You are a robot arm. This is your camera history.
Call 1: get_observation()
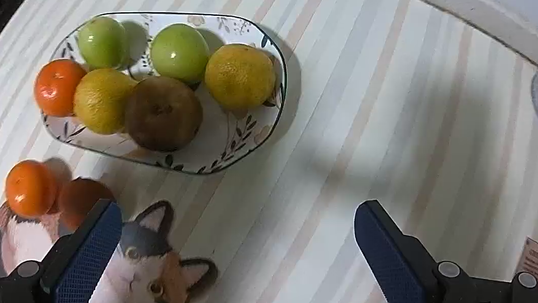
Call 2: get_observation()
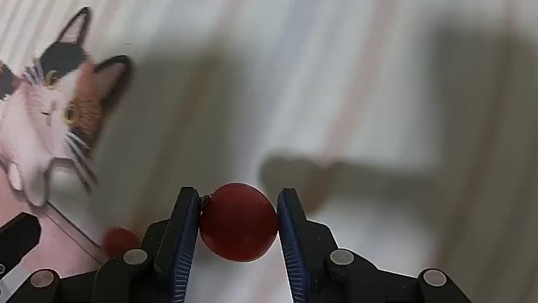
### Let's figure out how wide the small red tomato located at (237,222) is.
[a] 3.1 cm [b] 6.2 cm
a

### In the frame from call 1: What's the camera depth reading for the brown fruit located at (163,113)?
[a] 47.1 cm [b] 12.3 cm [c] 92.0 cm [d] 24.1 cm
d

